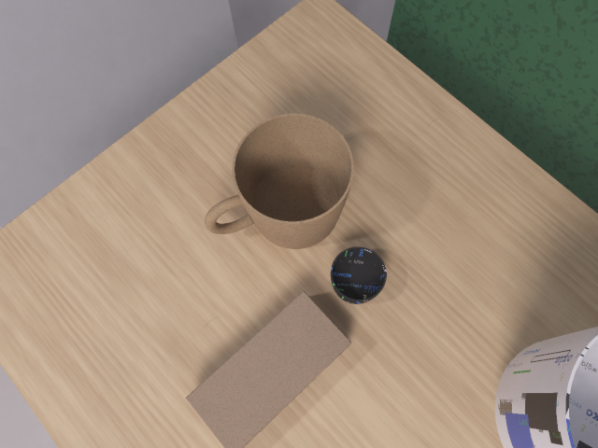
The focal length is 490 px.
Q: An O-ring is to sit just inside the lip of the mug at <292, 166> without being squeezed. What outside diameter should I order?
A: roughly 95 millimetres
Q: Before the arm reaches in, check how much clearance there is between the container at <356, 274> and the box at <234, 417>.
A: roughly 22 millimetres
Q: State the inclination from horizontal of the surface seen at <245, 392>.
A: roughly 0°
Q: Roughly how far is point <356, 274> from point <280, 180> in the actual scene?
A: roughly 119 millimetres
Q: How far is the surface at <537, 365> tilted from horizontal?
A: roughly 89°
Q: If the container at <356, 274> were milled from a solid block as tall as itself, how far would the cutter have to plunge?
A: roughly 20 millimetres
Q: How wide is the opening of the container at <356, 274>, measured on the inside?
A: roughly 47 millimetres
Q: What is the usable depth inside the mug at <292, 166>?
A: roughly 83 millimetres
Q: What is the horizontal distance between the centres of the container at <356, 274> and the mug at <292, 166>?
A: roughly 93 millimetres
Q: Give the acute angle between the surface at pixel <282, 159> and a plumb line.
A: roughly 5°
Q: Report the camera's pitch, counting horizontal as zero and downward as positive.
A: roughly 71°
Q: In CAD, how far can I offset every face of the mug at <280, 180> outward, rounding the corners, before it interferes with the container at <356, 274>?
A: roughly 22 millimetres
